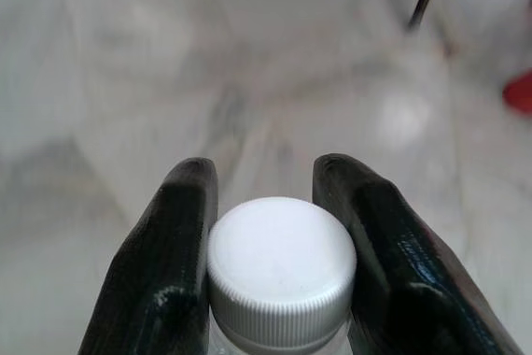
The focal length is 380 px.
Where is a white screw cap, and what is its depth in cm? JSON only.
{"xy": [280, 268], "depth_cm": 6.5}
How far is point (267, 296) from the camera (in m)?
0.06
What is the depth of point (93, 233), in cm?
68.6
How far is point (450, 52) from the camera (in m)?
0.87
